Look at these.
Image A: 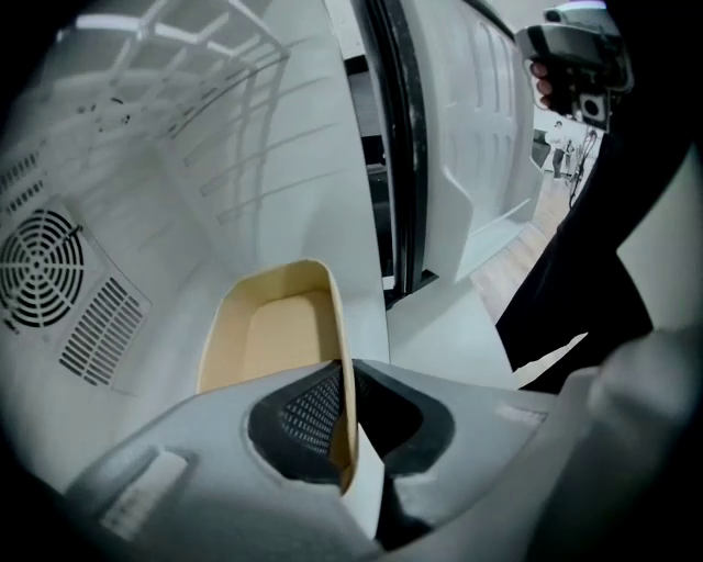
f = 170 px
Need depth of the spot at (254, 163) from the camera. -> Close to 12.9cm.
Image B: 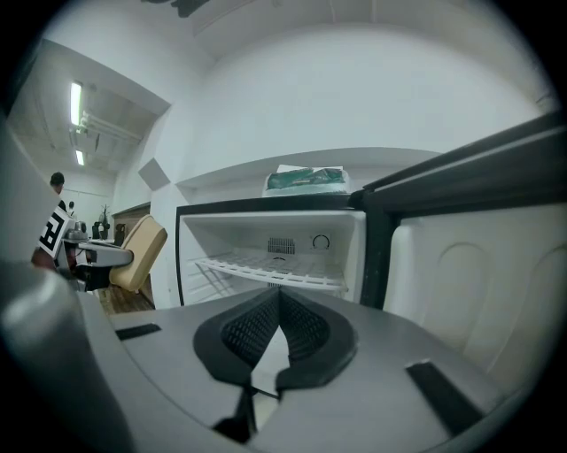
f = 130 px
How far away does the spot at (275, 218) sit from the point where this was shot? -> About 21.1cm from the camera.
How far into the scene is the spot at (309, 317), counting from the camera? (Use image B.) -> The camera is 6.8cm from the spot at (309, 317).
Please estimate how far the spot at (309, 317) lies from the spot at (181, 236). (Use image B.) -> approx 33.9cm
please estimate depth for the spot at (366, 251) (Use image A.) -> 20.5cm from the camera.
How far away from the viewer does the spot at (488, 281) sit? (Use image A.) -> The spot at (488, 281) sits about 90.5cm away.
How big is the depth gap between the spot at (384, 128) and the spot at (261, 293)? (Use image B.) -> About 26.3cm further away.
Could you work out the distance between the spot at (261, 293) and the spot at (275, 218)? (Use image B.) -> Approximately 13.1cm.
